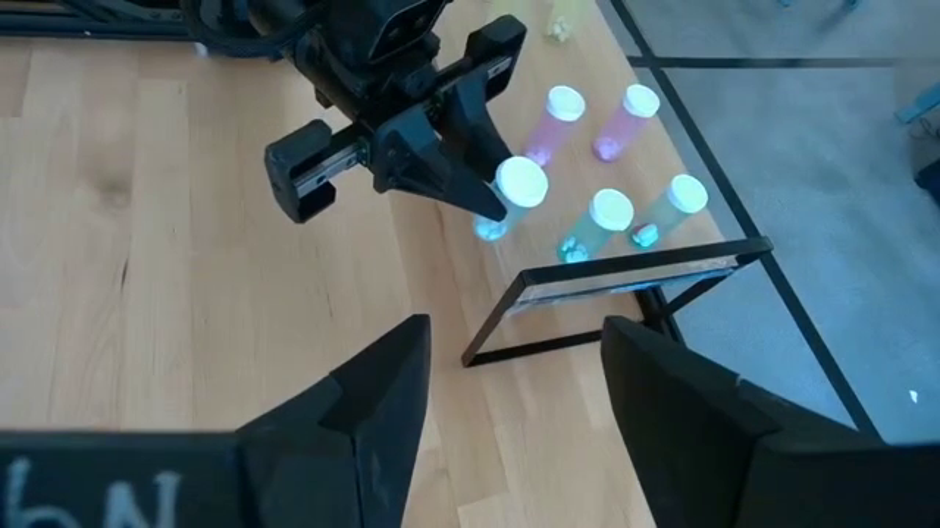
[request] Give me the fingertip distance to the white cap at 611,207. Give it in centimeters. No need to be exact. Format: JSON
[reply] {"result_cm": 20}
